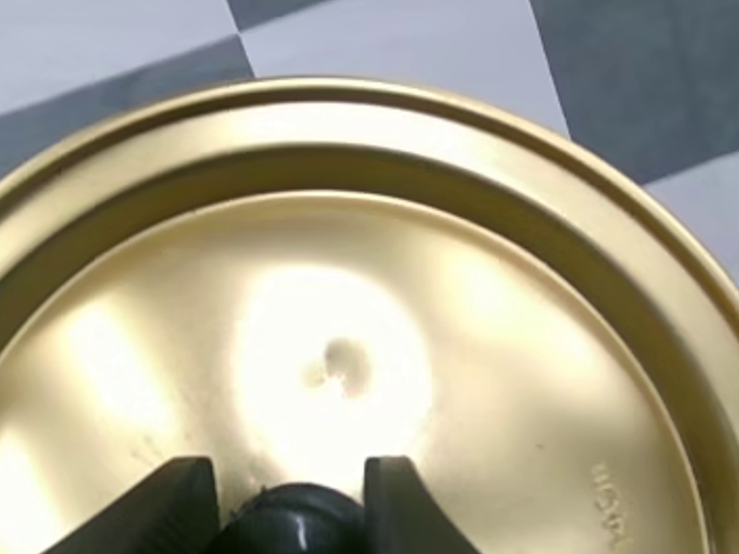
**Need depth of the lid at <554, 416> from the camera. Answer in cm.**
14.3

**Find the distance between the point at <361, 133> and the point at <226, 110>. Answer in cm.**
2.4

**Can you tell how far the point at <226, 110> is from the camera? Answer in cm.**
14.3

